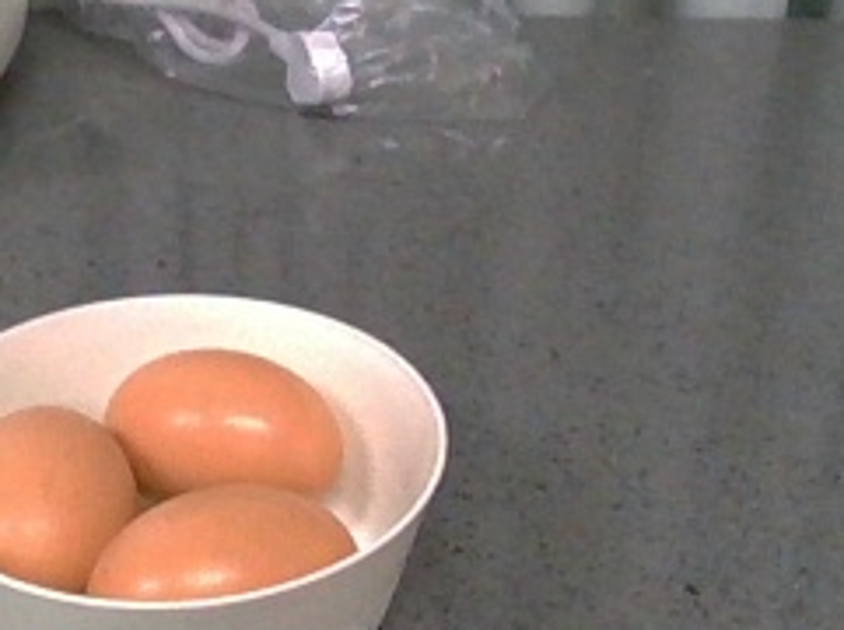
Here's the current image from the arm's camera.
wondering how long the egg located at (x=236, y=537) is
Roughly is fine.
Around 0.05 metres, longest side.
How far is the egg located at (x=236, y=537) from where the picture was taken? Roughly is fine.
Looks like 0.28 metres.
